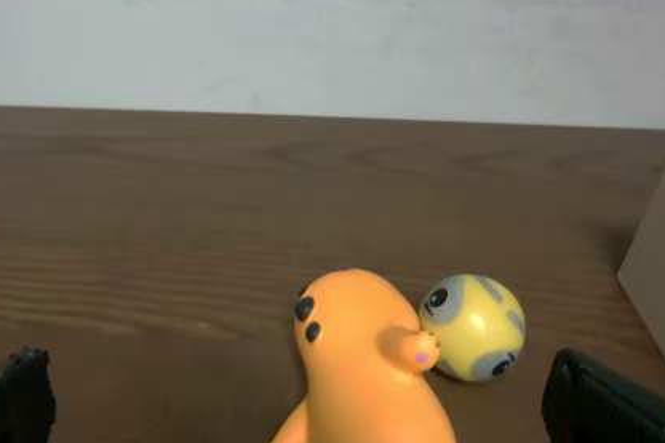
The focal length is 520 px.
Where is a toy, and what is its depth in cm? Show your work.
Position in the image: (470, 309)
Opposite edges: (454, 276), (496, 375)
Apparent size = √((496 - 454)² + (375 - 276)²) = 108 px
Real size ≈ 5.7 cm
Depth = focal length · real size / apparent size = 520 · 5.7 / 108 = 27.4 cm
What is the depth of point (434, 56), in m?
0.57
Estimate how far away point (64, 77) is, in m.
0.60
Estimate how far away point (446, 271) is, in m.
0.38
